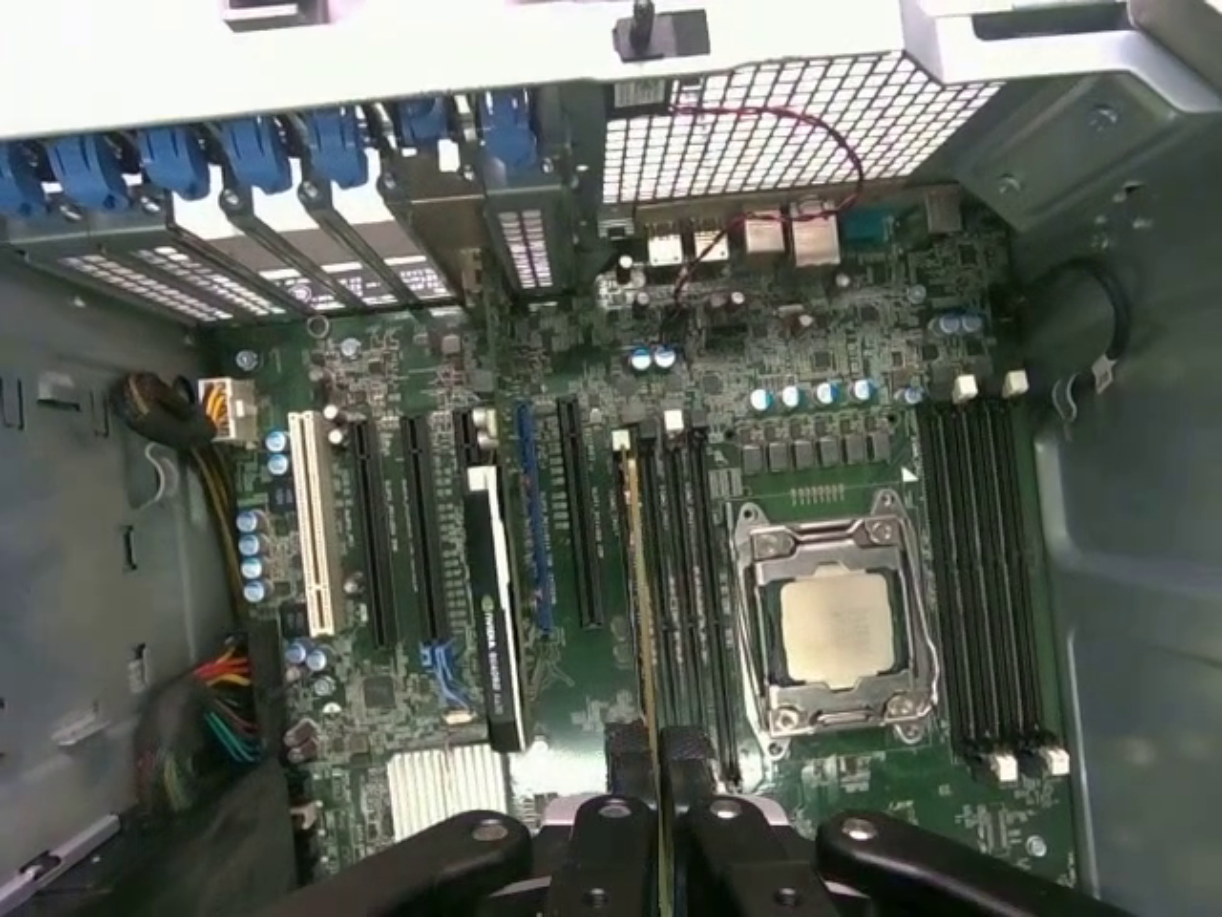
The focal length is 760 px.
Planning a pinch grasp on the processor socket at pixel (835, 621): how wide is it?
Answer: Around 2.9 inches
Could you estimate how far the processor socket at pixel (835, 621) is from the camera?
Answer: Around 11.6 inches
Tell me the distance from the camera to the motherboard at pixel (384, 381).
Answer: Around 11.8 inches
How far is the motherboard at pixel (384, 381) to the processor socket at pixel (835, 621)?
Answer: Around 7.9 inches
